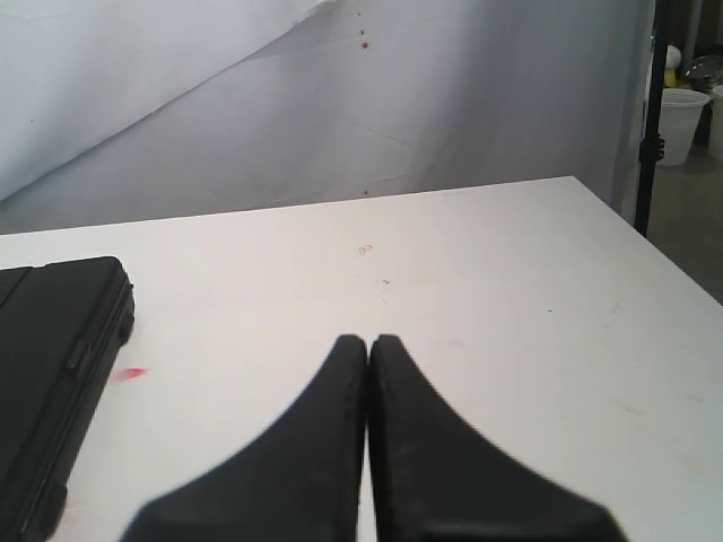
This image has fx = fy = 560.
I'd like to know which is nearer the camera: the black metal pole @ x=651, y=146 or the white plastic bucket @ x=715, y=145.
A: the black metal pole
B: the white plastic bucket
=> A
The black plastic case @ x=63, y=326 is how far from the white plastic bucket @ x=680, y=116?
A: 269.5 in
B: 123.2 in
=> B
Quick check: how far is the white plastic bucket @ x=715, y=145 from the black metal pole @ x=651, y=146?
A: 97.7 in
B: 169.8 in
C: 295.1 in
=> A
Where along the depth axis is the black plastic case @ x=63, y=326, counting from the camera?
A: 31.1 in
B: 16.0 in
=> B
